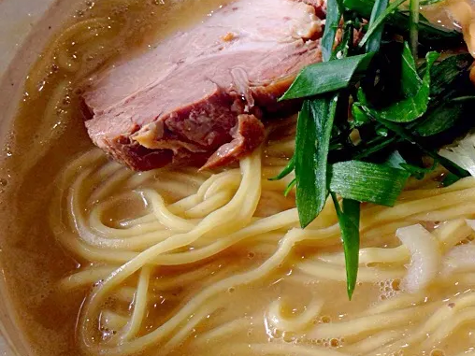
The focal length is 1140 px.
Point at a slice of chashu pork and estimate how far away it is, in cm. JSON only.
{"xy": [208, 81], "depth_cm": 27.4}
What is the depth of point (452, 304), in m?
0.249
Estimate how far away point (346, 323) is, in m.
0.247
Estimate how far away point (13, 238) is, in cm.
25.9
